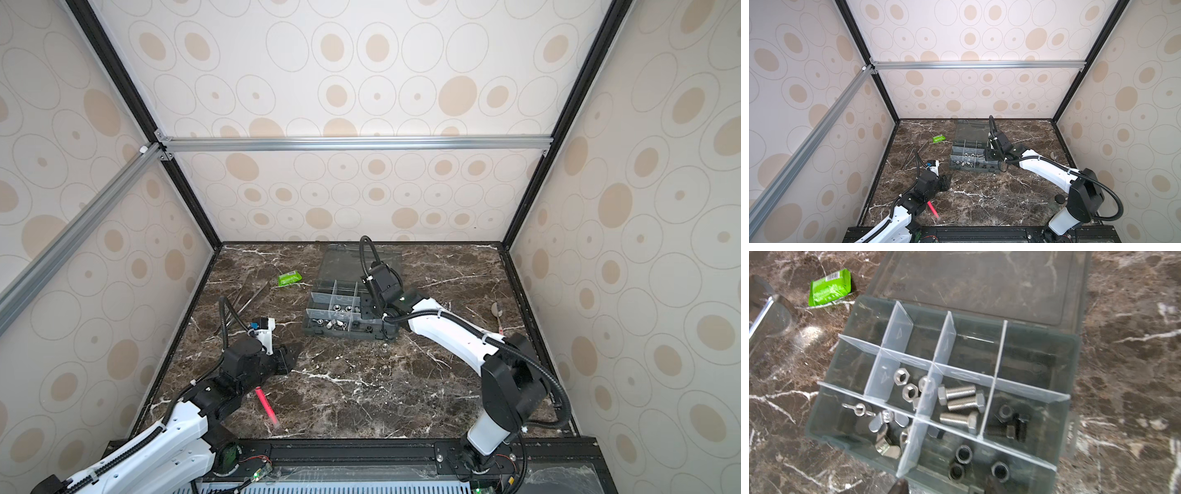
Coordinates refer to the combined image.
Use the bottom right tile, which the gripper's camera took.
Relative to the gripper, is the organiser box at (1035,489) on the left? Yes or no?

no

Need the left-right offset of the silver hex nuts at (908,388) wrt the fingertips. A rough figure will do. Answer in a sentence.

The lateral shift required before the jaws line up with the silver hex nuts at (908,388) is 5 cm to the left.

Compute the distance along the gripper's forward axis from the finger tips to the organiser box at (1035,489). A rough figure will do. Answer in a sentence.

Projected onto the approach axis, the distance from the fingertips to the organiser box at (1035,489) comes to 7 cm.

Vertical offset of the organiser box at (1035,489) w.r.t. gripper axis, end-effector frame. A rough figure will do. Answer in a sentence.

Measured in the wrist cam image, the organiser box at (1035,489)'s vertical distance from the end effector's aim line is 10 cm down.

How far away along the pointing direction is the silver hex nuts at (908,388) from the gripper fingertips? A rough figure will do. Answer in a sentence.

The axial distance from the jaws to the silver hex nuts at (908,388) is 17 cm.

